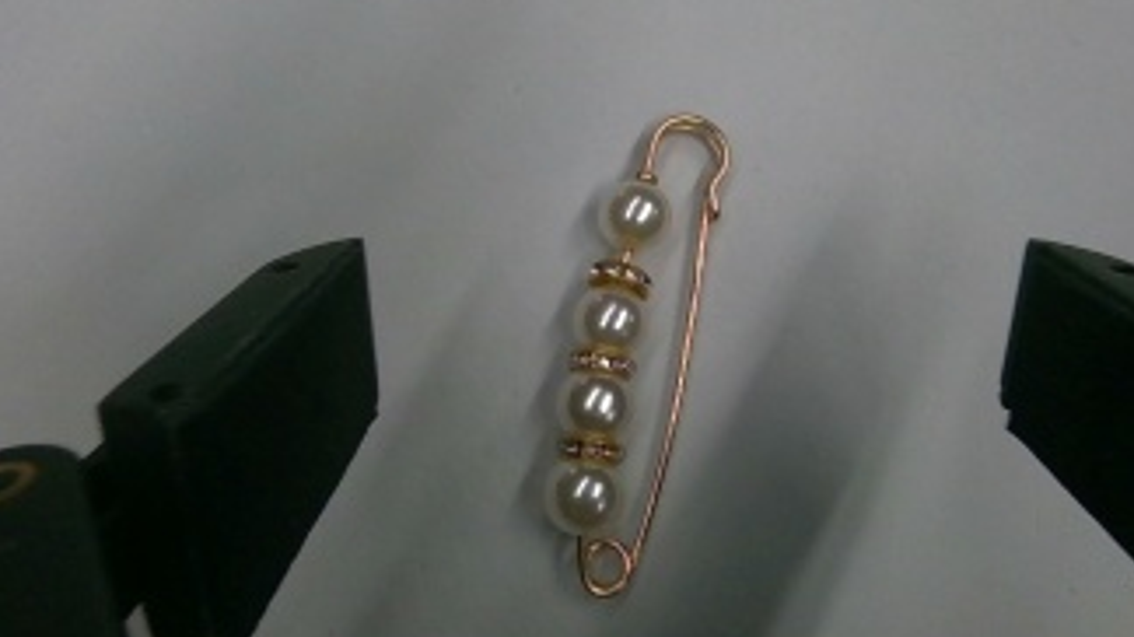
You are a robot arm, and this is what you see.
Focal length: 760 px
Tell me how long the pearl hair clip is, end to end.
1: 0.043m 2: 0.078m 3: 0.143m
2

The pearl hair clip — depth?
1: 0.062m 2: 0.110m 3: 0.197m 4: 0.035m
2

